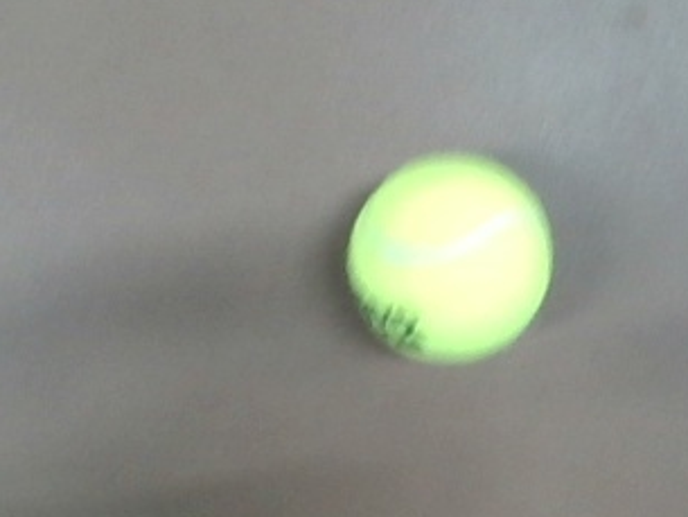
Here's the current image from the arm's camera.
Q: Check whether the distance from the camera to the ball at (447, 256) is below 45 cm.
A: Yes.
